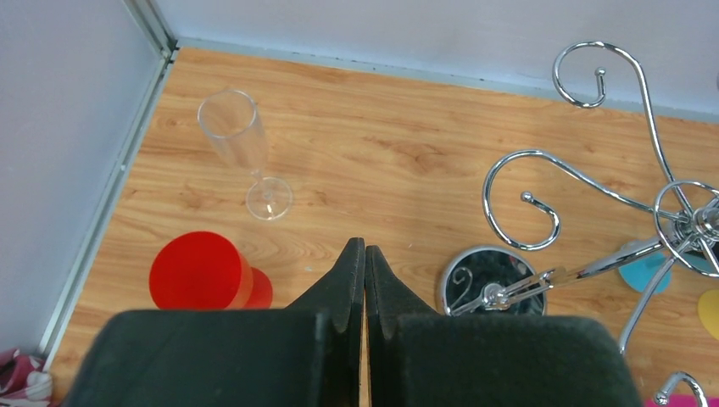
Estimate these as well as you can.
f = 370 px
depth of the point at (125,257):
19.3 inches.
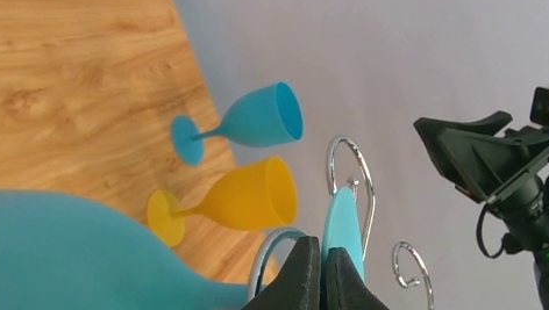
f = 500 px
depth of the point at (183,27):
32.1 inches.
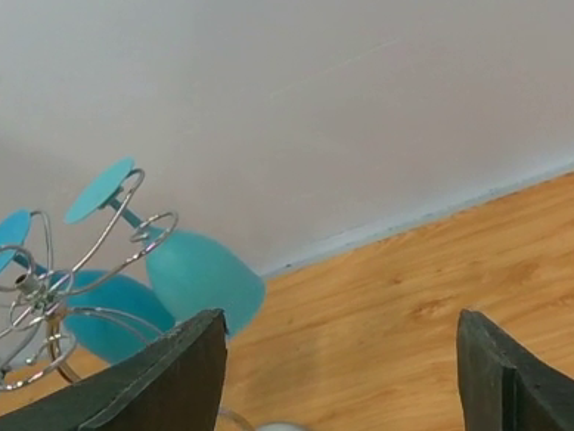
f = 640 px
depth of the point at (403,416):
24.6 inches.
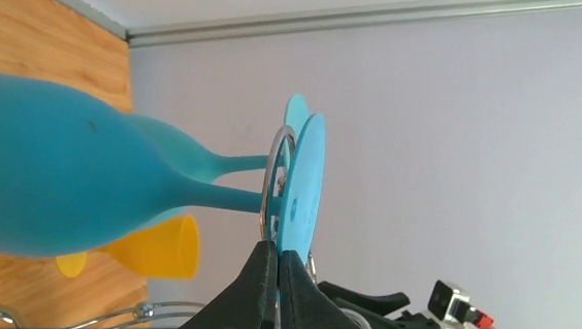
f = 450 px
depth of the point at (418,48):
32.8 inches.
